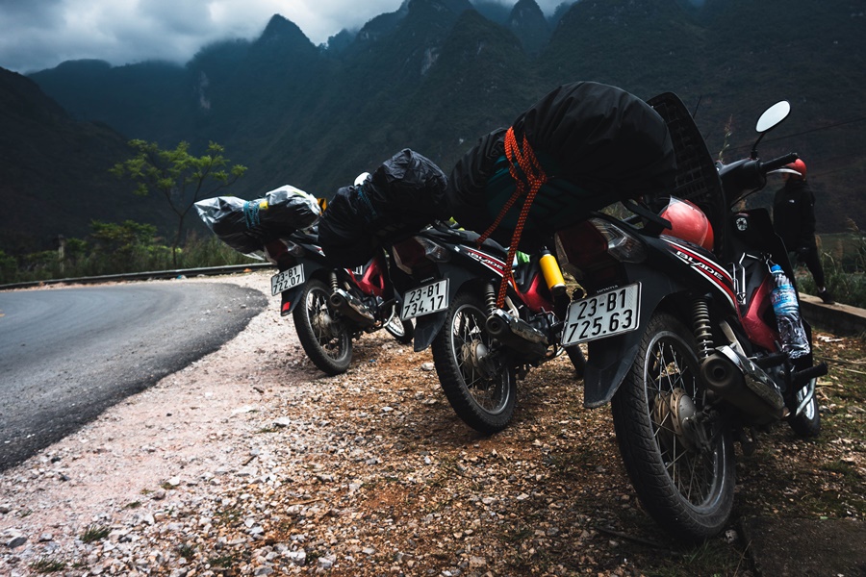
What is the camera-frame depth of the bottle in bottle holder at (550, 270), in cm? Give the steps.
Edges: (543, 251), (560, 294)
True span across the line of sight: about 28.1 cm
Apparent span = sqrt((560 - 543)^2 + (294 - 251)^2) = 46 px
Focal length: about 530 px
Depth = focal length * true span / apparent span = 530 * 28.1 / 46 = 323.8 cm
